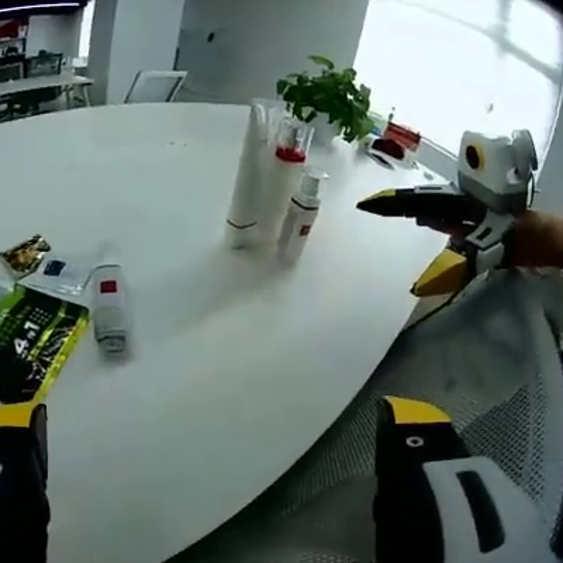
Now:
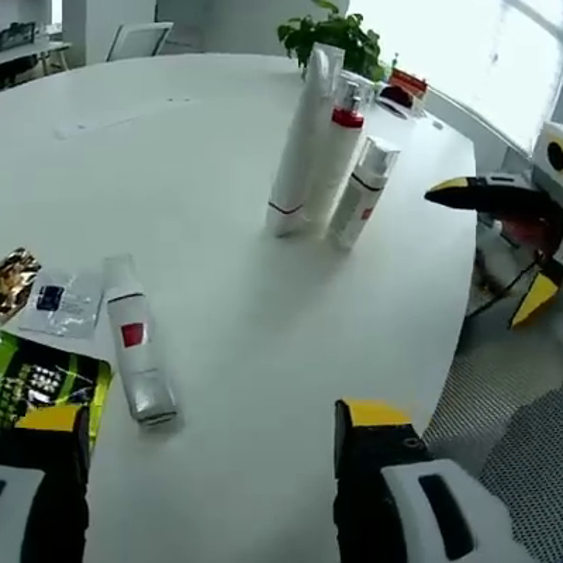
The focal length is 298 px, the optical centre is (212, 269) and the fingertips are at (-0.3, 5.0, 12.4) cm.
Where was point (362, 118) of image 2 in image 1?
[304, 155]
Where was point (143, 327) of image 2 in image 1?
[115, 283]
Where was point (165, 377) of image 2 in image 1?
[127, 319]
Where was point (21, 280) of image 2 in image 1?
[36, 255]
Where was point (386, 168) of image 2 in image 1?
[318, 191]
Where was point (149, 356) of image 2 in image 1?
[116, 301]
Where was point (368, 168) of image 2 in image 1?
[303, 192]
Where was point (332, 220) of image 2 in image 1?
[279, 237]
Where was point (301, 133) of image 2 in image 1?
[248, 166]
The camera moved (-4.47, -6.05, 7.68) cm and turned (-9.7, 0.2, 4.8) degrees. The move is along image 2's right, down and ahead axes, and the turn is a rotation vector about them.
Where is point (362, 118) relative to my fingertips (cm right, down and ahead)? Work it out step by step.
Same point in image 1: (304, 155)
Lens distortion: too large to triangulate
Depth by eye ≈ 23.0 cm
Right of the camera ≈ 14.2 cm
Down from the camera ≈ -14.2 cm
Offset = (right, down, depth) − fingertips = (14.2, -14.2, 23.0) − (-0.3, 5.0, 12.4) = (14.5, -19.2, 10.6) cm
If I closed now, would that point be between the fingertips? no
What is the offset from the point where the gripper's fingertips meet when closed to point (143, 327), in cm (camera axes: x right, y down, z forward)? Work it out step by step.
Same point in image 1: (115, 283)
Lens distortion: small
With the camera's turn undone = (115, 283) rotated by (9.7, -0.2, -4.8) degrees = (113, 241)
Parallax in y = 241 − 327 = -86 px
Pixels from centre = 241 − 269 = -28 px
Depth = (focal length × move down − pixels from centre × move ahead) / parallax = (298 × (-6.05) − (-28) × 7.68) / (-86) = (-1802.9 − (-215.04)) / (-86) = -1587.86 / (-86) = 18.5 cm
Right of the camera ≈ -4.4 cm
Down from the camera ≈ 3.7 cm
Offset = (right, down, depth) − fingertips = (-4.4, 3.7, 18.5) − (-0.3, 5.0, 12.4) = (-4.1, -1.3, 6.1) cm
If I closed now, would that point be between the fingertips? no
